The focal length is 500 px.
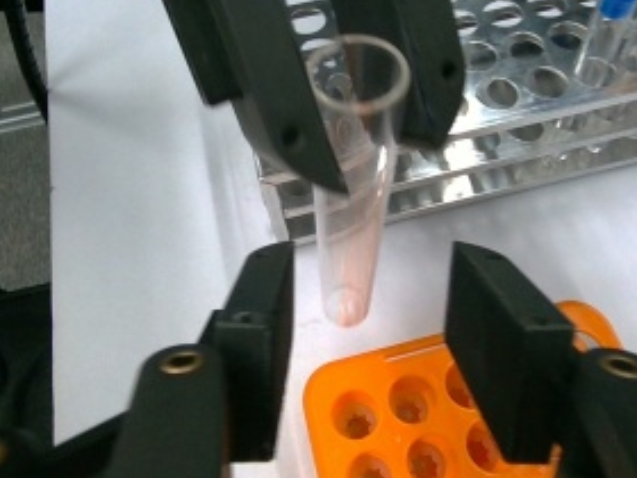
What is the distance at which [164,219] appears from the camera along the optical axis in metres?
0.285

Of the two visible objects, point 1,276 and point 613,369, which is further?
point 1,276

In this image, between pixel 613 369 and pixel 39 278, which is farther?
pixel 39 278

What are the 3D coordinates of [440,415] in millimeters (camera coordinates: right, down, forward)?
(45, 65, 182)

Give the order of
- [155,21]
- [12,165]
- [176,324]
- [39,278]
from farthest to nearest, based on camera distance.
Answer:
1. [12,165]
2. [39,278]
3. [155,21]
4. [176,324]

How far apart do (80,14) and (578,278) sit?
382 mm

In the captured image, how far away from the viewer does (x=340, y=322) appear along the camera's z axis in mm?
245

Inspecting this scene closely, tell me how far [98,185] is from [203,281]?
0.095 meters

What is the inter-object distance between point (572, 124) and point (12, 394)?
0.396 metres

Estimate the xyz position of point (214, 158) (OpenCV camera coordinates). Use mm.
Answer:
(-63, -49, 303)

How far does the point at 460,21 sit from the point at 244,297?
21.6 cm

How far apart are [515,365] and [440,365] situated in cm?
12.1

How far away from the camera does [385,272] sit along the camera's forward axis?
26.2 cm

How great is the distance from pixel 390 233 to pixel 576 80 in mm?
115

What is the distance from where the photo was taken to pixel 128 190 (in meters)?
0.296

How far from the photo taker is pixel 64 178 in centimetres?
30.2

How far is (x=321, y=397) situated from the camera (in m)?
0.188

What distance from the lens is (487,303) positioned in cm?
8.3

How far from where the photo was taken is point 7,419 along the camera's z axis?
1.120ft

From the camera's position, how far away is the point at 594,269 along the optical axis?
255 millimetres

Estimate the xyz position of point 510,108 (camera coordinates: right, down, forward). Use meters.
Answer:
(0.084, -0.057, 0.216)

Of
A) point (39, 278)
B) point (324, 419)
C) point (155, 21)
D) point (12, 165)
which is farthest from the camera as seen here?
point (12, 165)

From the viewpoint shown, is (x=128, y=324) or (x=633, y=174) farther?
(x=633, y=174)
